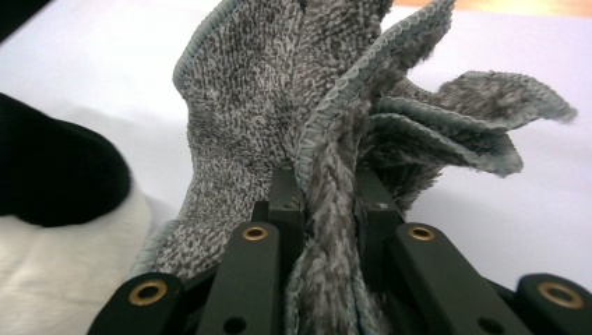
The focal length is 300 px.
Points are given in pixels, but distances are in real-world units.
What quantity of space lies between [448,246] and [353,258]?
2.2 cm

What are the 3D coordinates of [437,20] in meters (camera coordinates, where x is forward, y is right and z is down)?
(0.090, 0.043, -0.044)

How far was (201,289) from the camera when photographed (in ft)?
0.212

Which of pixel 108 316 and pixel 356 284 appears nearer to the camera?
pixel 108 316

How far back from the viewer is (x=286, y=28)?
0.115 meters

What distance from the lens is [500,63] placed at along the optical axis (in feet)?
0.714

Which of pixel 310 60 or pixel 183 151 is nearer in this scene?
pixel 310 60

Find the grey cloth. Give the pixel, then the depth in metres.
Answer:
[328,140], 0.085 metres

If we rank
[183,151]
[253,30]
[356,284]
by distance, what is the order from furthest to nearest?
1. [183,151]
2. [253,30]
3. [356,284]

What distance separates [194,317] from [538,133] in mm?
218

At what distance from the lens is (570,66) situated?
203 millimetres

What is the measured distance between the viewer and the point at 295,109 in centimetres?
10.3

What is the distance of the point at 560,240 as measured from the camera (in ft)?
0.513

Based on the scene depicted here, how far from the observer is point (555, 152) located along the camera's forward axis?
0.585 ft

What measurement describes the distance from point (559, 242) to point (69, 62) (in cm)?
50.0

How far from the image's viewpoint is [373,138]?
10.2 cm

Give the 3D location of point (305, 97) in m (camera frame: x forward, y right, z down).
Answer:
(0.097, 0.003, -0.022)
